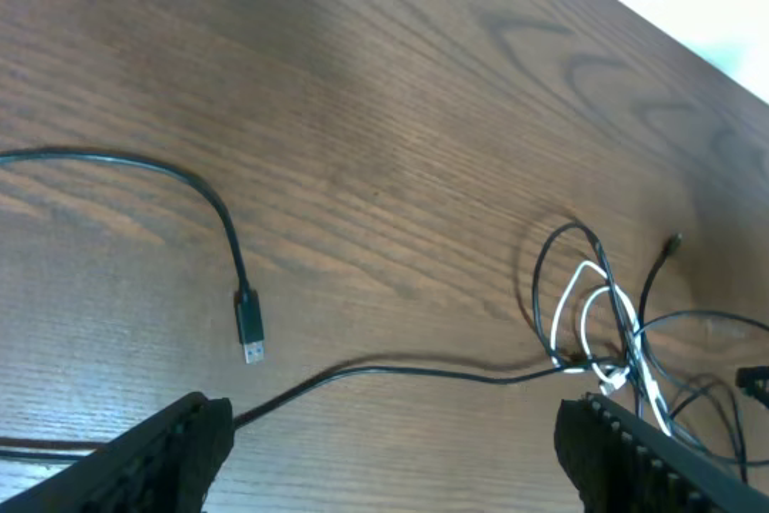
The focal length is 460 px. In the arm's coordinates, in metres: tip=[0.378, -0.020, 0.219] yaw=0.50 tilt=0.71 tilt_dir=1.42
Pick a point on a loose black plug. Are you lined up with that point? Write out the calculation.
Loose black plug: pixel (252, 328)
Spot straight below the gripper: (230, 337)
Gap right in the picture ≈ 0.013 m
Gap up in the picture ≈ 0.005 m
Picture right, in the arm's axes = (cos(yaw), sin(yaw)) = (cos(0.50), sin(0.50)) = (0.878, 0.479)
Picture up, in the arm's axes = (-sin(yaw), cos(yaw)) = (-0.479, 0.878)
Move = gap right * picture right + gap up * picture up = 0.013 * (0.878, 0.479) + 0.005 * (-0.479, 0.878) = (0.009, 0.011) m
Goal = tip + move = (0.378, -0.020) + (0.009, 0.011) = (0.387, -0.009) m
Distance to move = sqrt(0.009^2 + 0.011^2) = 0.014 m
Lined up (within 0.02 m)? 0.014 < 0.02, so yes
